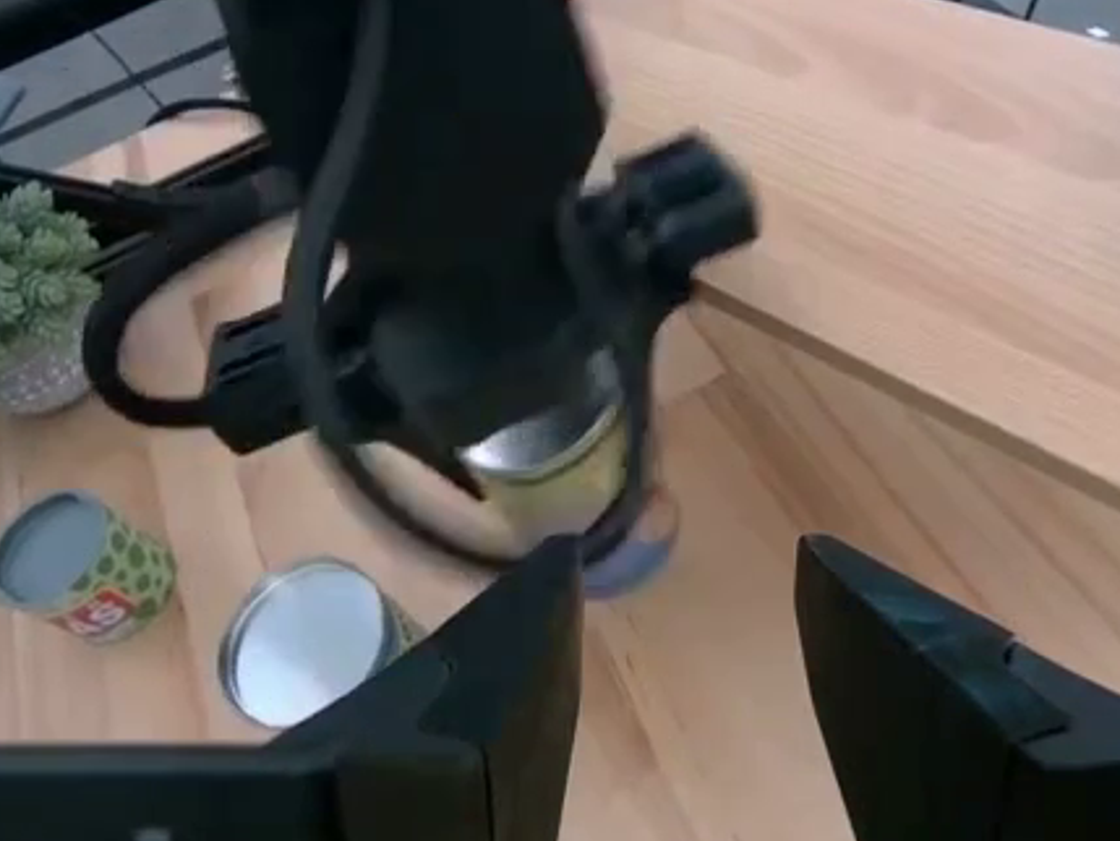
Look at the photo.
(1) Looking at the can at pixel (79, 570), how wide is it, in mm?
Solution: 59
